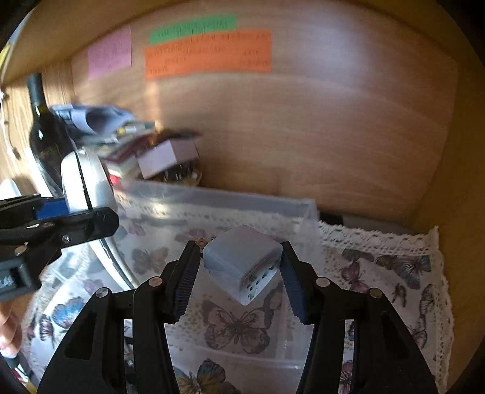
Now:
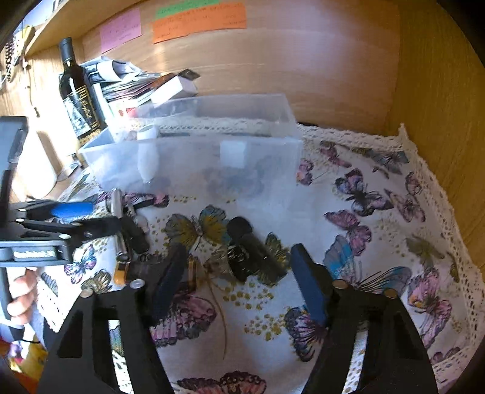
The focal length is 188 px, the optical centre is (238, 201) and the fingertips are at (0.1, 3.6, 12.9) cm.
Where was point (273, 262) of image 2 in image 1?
out of view
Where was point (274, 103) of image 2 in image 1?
[299, 208]
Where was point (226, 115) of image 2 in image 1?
[232, 207]
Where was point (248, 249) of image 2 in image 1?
out of view
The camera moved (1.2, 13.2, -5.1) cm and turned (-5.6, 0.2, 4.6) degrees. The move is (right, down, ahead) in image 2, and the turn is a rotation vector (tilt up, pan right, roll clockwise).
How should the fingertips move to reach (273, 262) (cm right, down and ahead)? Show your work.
Match in image 1: out of view, so can't triangulate
Depth by eye: about 13.2 cm
Right of the camera: about 2.6 cm
Down from the camera: about 4.5 cm
Offset = (right, down, depth) - fingertips = (2.6, 4.5, 13.2) - (0.1, 3.6, 12.9) = (2.5, 0.9, 0.3) cm
Between the fingers? maybe
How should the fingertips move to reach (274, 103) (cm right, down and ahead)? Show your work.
Match in image 1: (299, 208)
Lens distortion: too large to triangulate
Depth by eye: about 25.0 cm
Right of the camera: about 5.3 cm
Down from the camera: about -14.6 cm
Offset = (right, down, depth) - fingertips = (5.3, -14.6, 25.0) - (0.1, 3.6, 12.9) = (5.2, -18.2, 12.1) cm
Between the fingers? no
